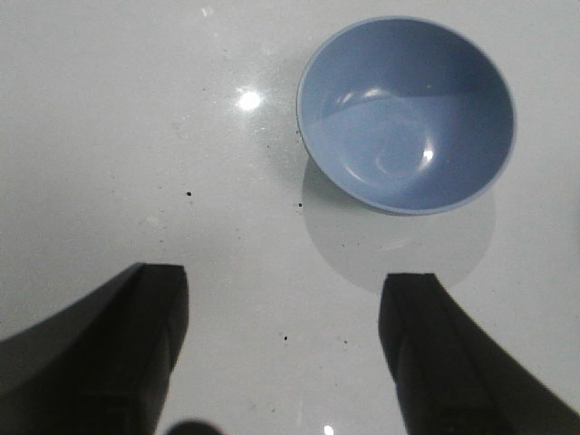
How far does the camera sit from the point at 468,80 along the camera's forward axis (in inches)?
11.96

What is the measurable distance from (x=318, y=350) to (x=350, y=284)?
0.154 feet

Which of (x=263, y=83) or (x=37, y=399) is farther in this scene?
(x=263, y=83)

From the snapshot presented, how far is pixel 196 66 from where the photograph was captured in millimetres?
347

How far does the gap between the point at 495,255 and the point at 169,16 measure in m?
0.307

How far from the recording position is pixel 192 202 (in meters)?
0.312

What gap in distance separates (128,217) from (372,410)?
0.202 meters

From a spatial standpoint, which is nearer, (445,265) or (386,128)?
(445,265)

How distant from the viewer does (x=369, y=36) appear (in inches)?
12.14

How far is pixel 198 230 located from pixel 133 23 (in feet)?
0.599

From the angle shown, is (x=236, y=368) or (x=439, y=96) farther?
(x=439, y=96)

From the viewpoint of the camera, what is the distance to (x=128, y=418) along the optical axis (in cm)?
7.4

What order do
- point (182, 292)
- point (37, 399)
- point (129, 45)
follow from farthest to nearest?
point (129, 45) > point (182, 292) > point (37, 399)

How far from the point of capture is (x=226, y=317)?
11.35 inches

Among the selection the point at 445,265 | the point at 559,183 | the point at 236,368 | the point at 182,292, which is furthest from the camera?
the point at 559,183

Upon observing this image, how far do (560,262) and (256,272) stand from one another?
0.673 feet

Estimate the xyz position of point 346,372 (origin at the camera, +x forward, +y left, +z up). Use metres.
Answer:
(0.279, -0.035, -0.109)

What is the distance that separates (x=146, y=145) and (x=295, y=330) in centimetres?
16.9

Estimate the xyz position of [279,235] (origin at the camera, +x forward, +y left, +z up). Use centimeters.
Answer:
(30.6, 0.8, -2.6)

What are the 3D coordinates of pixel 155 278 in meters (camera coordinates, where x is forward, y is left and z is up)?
(0.105, 0.032, -0.019)

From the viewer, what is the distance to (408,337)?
0.088 metres

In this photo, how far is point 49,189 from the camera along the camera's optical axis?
31.3 centimetres

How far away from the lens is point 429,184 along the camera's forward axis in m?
0.309
